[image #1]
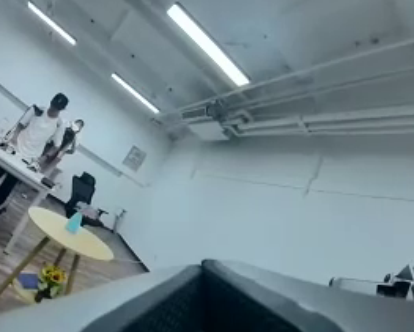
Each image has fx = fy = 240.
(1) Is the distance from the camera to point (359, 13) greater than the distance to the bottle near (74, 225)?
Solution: Yes
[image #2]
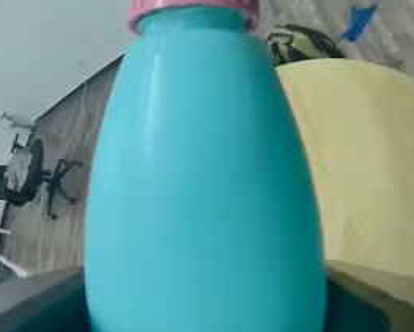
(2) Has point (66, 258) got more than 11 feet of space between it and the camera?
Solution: No
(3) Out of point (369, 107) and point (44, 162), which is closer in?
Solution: Point (369, 107)
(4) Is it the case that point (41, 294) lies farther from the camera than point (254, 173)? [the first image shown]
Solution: No
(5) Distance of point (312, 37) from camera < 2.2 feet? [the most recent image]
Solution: No
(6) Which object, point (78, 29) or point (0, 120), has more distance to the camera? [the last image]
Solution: Point (0, 120)
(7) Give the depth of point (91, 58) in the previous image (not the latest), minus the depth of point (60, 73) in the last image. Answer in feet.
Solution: 7.9 feet
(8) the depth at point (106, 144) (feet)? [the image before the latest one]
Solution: 20.9 feet
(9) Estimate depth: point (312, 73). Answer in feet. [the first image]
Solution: 11.2 feet
